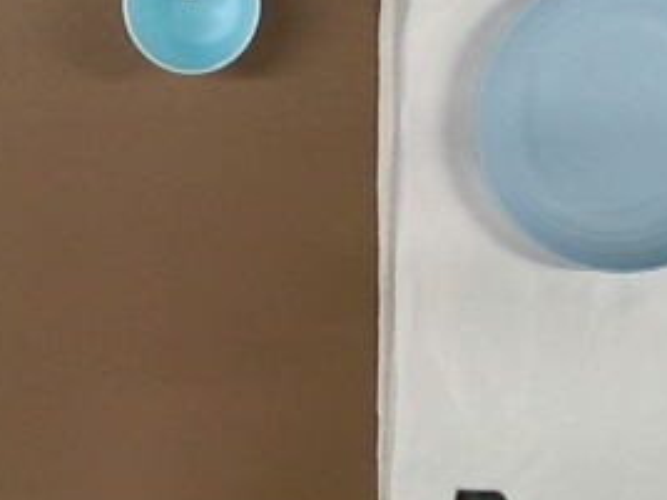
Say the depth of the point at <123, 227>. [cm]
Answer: 63.0 cm
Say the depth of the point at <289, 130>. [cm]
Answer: 62.4 cm
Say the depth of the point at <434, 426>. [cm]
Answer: 67.7 cm
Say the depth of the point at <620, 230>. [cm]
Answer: 64.4 cm
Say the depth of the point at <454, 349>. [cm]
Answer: 66.5 cm
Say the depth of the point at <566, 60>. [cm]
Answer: 62.0 cm
